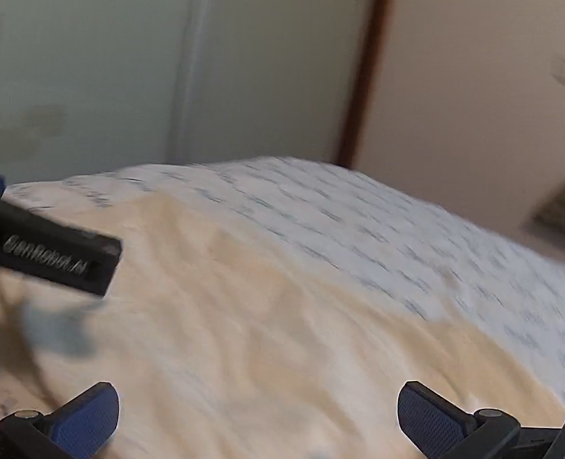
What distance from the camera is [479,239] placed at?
0.679 m

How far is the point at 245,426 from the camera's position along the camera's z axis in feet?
0.701

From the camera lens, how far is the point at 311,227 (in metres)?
0.518

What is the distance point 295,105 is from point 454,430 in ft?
4.688

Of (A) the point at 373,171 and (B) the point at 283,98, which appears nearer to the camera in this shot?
(B) the point at 283,98

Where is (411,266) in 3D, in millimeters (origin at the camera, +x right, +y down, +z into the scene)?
(150, 40, 489)

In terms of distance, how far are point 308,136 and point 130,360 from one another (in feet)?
4.642

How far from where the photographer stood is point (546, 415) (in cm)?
23.0

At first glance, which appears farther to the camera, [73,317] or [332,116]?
[332,116]

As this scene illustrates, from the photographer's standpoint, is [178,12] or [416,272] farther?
[178,12]

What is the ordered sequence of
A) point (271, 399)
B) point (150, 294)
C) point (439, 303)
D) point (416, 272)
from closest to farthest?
point (271, 399) → point (150, 294) → point (439, 303) → point (416, 272)

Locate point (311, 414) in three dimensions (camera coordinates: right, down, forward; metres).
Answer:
(0.017, 0.102, 0.225)

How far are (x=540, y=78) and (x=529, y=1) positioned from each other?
30.4 cm

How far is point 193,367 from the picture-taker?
250mm

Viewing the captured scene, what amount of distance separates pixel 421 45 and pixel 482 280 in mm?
1329

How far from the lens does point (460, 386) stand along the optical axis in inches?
10.00

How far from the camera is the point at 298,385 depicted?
9.82 inches

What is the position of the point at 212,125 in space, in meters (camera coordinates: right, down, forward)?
(-0.187, -0.284, 1.146)

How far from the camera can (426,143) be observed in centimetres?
158.8

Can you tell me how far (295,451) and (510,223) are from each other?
147.9cm

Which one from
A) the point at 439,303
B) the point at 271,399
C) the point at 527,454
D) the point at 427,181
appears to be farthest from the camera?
the point at 427,181

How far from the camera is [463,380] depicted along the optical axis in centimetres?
25.8

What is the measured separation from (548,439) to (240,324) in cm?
24.4
